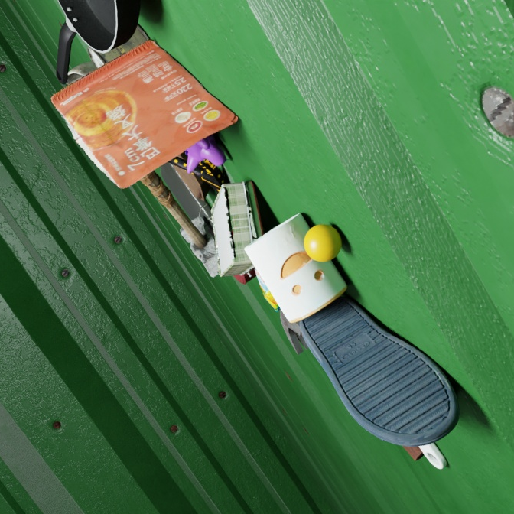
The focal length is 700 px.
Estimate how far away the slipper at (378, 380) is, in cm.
79.3
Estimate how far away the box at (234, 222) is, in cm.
102.3
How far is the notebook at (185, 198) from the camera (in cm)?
140.0
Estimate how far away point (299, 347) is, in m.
1.016
